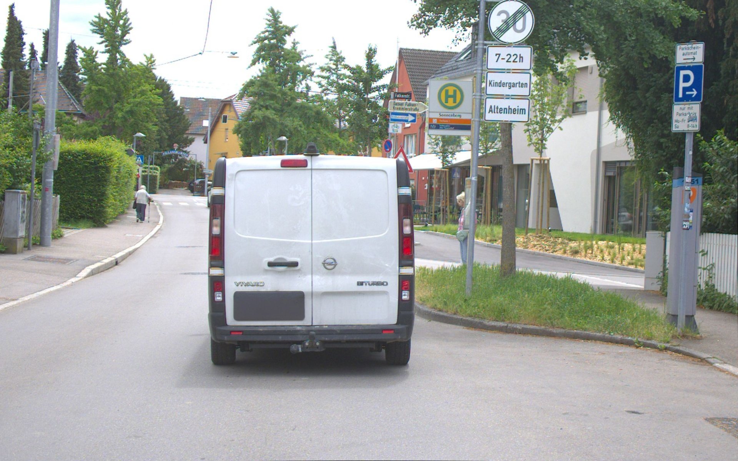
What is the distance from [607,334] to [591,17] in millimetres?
4972

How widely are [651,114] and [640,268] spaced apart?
12.6m

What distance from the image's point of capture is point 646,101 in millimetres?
24495

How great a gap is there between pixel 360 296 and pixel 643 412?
256 centimetres

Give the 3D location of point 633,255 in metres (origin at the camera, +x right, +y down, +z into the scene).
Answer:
(7.52, 0.83, 37.12)

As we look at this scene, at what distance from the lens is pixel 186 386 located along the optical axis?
10.9 m

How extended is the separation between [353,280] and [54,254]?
1839 centimetres

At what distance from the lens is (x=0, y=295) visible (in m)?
19.9

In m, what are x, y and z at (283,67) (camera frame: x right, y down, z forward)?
(-5.00, -9.53, 79.78)

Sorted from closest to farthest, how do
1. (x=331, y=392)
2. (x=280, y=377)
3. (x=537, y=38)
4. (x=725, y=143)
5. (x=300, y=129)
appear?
(x=331, y=392), (x=280, y=377), (x=537, y=38), (x=725, y=143), (x=300, y=129)

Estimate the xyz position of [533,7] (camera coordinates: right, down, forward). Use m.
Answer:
(2.16, -2.81, 17.09)

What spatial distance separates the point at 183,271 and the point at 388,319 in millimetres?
16738

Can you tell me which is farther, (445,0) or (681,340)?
(445,0)

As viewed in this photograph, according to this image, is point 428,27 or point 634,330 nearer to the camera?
point 634,330

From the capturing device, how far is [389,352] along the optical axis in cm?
1176

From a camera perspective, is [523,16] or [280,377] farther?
[523,16]

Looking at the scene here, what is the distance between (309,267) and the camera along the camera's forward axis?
1113cm

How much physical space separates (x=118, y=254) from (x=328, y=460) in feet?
77.2

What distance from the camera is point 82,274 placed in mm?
24746

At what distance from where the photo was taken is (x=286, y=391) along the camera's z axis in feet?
35.6

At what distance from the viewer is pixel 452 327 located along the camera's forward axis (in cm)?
1611

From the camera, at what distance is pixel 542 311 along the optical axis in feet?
51.0

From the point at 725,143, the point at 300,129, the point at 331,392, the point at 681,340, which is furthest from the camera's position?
the point at 300,129
